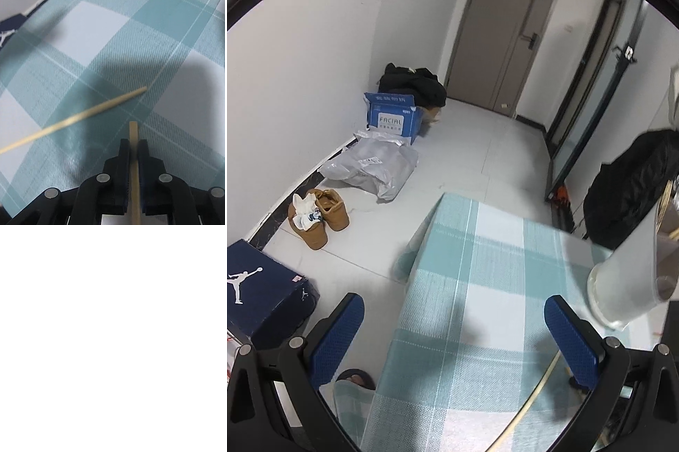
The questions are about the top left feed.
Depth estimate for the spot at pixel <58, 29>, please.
16.7 cm
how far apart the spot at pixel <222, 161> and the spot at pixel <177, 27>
12.8 cm
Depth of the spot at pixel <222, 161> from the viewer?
10.7 cm
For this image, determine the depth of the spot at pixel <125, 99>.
13.3 cm
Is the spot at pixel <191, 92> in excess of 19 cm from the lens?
No
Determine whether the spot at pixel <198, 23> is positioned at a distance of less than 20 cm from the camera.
Yes
